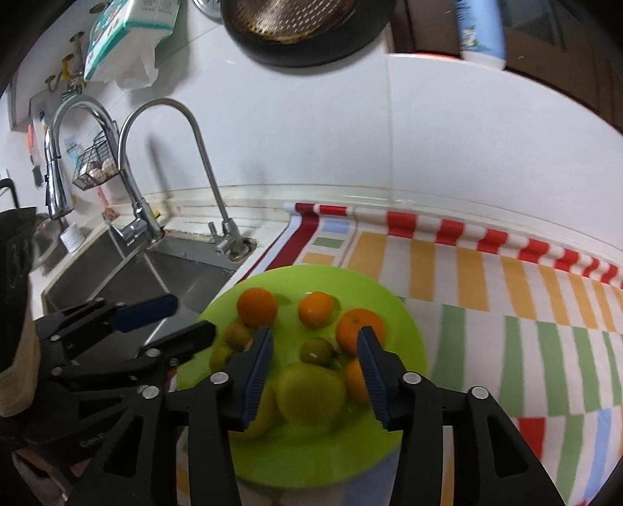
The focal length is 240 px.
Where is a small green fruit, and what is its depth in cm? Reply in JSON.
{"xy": [316, 351], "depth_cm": 18.0}
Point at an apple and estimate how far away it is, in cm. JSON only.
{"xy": [311, 393], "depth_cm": 13.6}
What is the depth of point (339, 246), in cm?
32.1
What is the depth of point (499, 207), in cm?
24.7
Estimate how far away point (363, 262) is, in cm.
29.2
